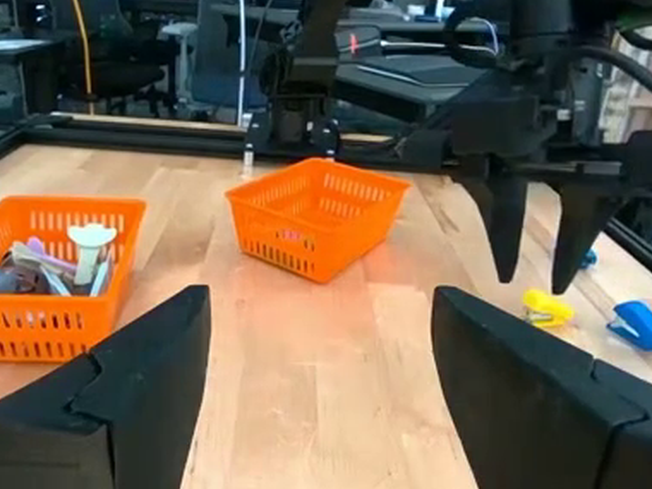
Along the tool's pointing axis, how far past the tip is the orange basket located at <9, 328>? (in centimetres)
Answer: About 19.0 centimetres
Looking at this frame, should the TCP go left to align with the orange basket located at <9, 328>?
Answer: Yes
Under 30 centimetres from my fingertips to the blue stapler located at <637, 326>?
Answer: No
